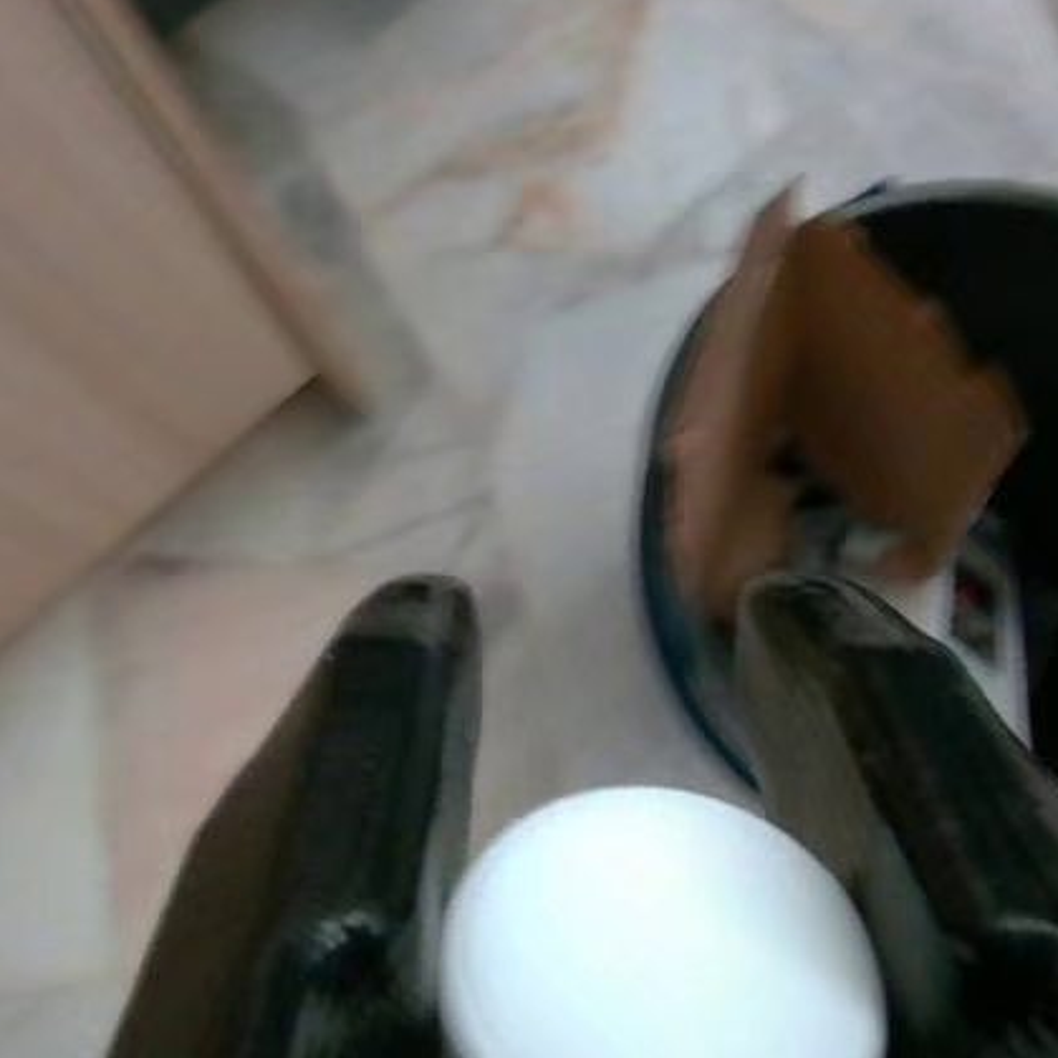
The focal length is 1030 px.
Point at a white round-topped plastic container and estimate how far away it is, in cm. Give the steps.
Pixel: (662, 965)
Opposite edges: (445, 963), (874, 963)
Apparent size = 874 − 445 = 429 px
True size ≈ 2.6 cm
Distance from the camera = focal length × true size ÷ apparent size = 1030 × 2.6 ÷ 429 = 6.2 cm
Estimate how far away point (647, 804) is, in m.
0.07
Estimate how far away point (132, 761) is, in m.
0.74
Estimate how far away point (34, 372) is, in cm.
49.6
